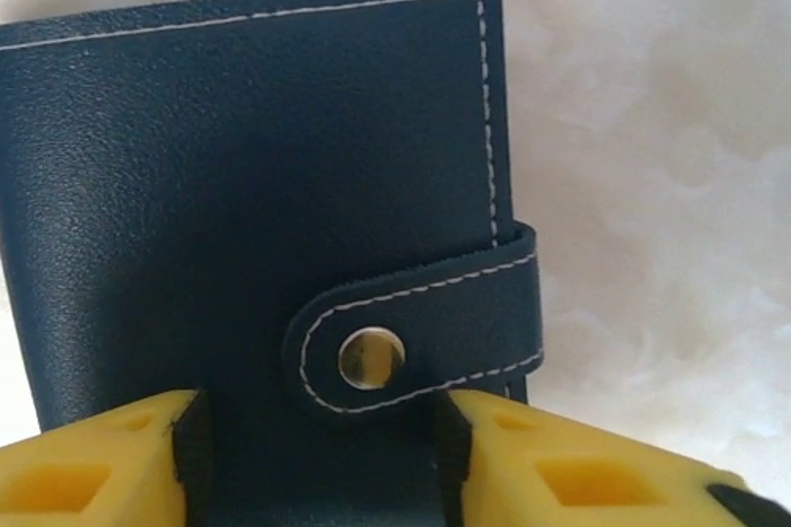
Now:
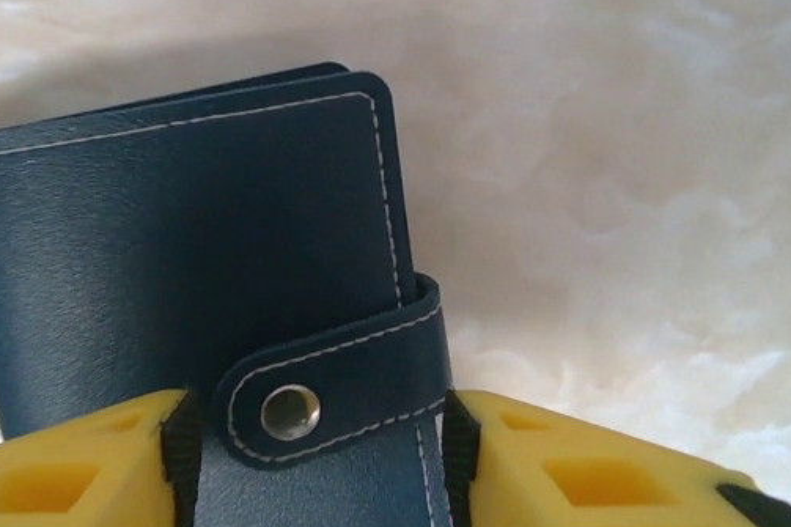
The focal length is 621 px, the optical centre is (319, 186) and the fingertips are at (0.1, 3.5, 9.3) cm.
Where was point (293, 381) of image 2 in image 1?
[376, 322]
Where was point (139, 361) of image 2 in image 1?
[200, 293]
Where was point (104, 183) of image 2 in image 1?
[170, 83]
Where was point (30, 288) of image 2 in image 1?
[77, 206]
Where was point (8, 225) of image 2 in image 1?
[55, 130]
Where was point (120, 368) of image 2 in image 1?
[176, 303]
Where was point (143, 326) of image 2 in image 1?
[208, 252]
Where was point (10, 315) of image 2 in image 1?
[51, 237]
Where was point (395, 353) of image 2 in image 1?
[488, 298]
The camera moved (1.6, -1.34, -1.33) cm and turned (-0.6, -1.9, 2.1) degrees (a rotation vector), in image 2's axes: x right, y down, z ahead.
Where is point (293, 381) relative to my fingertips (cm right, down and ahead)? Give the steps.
Same point in image 1: (376, 322)
Lens distortion: small
With the camera's turn undone = (376, 322) rotated by (0.6, 1.9, -2.1) degrees = (402, 313)
Disparity in x = 402 − 293 = 109 px
Pixels from centre = 402 − 319 = 83 px
Depth = (focal length × move right − pixels from centre × move ahead) / disparity = (621 × 1.6 − 83 × (-1.33)) / 109 = (993.6 − (-110.39)) / 109 = 1103.99 / 109 = 10.1 cm
Right of the camera = (x − centre x) × depth / focal length = (293 − 319) × 10.1 / 621 = -0.4 cm
Down from the camera = (y − centre y) × depth / focal length = (381 − 186) × 10.1 / 621 = 3.2 cm
Offset = (right, down, depth) − fingertips = (-0.4, 3.2, 10.1) − (0.1, 3.5, 9.3) = (-0.5, -0.3, 0.8) cm
Between the fingers? maybe
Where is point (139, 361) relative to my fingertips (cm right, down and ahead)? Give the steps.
Same point in image 1: (200, 293)
Lens distortion: small
With the camera's turn undone = (200, 293) rotated by (0.6, 1.9, -2.1) degrees = (225, 290)
Disparity in x = 225 − 139 = 86 px
Pixels from centre = 225 − 319 = -94 px
Depth = (focal length × move right − pixels from centre × move ahead) / disparity = (621 × 1.6 − (-94) × (-1.33)) / 86 = (993.6 − 125.02) / 86 = 868.58 / 86 = 10.1 cm
Right of the camera = (x − centre x) × depth / focal length = (139 − 319) × 10.1 / 621 = -2.9 cm
Down from the camera = (y − centre y) × depth / focal length = (361 − 186) × 10.1 / 621 = 2.8 cm
Offset = (right, down, depth) − fingertips = (-2.9, 2.8, 10.1) − (0.1, 3.5, 9.3) = (-3.0, -0.7, 0.8) cm
Between the fingers? maybe
